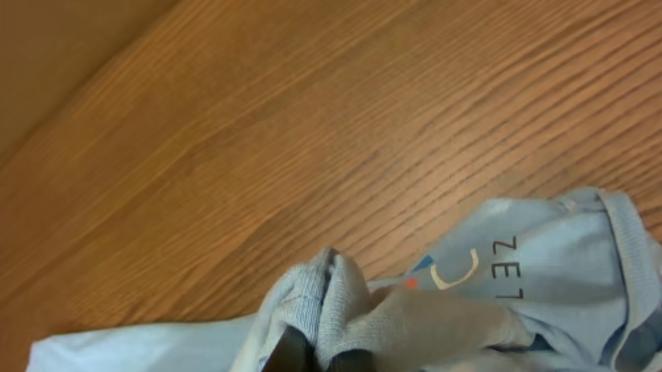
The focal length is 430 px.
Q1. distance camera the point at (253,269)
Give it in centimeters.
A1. About 35.9 cm

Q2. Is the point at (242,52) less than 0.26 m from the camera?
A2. No

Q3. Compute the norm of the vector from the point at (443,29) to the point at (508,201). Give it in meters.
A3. About 0.141 m

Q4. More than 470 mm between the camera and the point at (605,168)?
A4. No

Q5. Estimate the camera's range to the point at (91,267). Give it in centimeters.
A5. About 42.5 cm

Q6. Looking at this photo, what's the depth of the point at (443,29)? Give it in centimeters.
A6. About 33.0 cm

